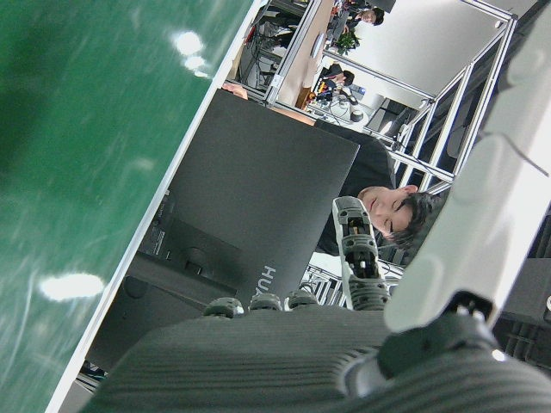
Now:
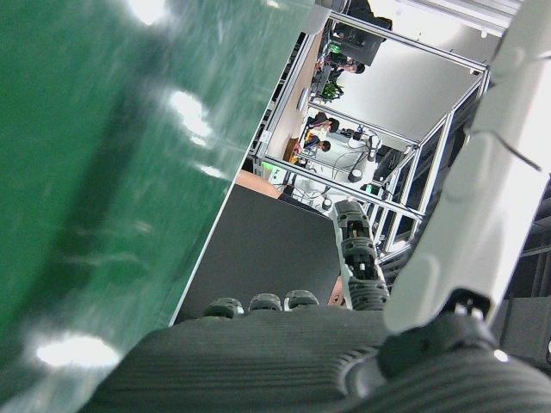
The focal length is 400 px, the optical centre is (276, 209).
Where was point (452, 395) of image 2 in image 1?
on the gripper
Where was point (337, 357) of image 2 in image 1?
on the gripper
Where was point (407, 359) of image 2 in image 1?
on the gripper
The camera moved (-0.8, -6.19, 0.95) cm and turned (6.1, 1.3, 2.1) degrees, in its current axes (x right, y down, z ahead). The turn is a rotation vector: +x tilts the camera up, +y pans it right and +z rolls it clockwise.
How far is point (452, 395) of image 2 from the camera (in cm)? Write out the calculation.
Same point in image 1: it moves with the camera, so can't triangulate
Depth: about 6.0 cm
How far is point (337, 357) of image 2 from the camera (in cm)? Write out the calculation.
Same point in image 1: it moves with the camera, so can't triangulate
Depth: about 7.8 cm
